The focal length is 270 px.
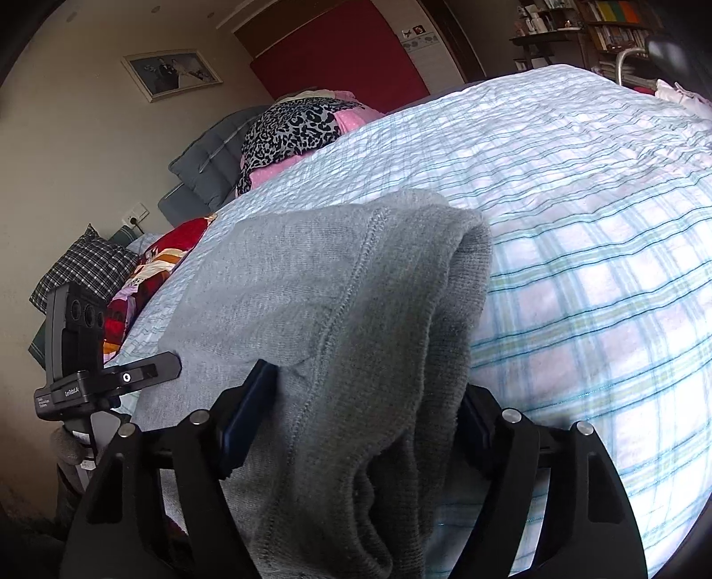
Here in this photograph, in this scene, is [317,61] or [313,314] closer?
[313,314]

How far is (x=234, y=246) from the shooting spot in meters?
0.170

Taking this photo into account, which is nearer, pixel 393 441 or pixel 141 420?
pixel 393 441

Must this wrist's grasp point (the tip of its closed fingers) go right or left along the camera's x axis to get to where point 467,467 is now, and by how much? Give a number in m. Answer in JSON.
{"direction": "right", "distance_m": 0.039}

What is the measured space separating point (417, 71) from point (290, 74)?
5.332ft

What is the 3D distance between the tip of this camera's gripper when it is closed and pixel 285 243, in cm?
7.3

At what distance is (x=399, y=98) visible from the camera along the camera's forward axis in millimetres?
2751

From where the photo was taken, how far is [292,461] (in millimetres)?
79

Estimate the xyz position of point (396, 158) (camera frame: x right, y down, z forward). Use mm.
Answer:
(73, -222, 418)

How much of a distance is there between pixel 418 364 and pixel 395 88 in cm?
364.5

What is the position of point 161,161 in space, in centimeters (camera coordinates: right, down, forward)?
(-126.2, -85.4, 133.5)

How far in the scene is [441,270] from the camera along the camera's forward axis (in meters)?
0.084

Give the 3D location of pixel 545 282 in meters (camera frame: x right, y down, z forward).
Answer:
(0.093, -0.004, 0.108)

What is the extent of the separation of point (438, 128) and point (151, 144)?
1.834m

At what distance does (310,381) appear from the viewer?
9.5 centimetres

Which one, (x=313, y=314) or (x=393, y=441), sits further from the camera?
(x=313, y=314)

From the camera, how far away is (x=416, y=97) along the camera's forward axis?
2.705 meters

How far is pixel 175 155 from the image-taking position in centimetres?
145.1

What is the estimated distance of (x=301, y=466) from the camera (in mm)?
73

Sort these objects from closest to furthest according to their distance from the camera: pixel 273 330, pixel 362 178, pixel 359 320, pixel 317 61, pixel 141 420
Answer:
pixel 359 320
pixel 273 330
pixel 141 420
pixel 362 178
pixel 317 61

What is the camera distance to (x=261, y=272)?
144 mm

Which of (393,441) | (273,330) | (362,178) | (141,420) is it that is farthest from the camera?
(362,178)

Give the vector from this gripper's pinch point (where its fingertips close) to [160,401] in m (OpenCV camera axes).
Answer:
(-0.132, 0.039, 0.013)

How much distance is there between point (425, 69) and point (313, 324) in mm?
3917

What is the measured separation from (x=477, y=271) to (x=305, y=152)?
1.154m

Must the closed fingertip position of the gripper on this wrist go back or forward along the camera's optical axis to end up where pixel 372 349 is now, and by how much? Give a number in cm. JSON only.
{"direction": "back", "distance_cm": 4.6}

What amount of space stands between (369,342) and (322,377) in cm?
2.0
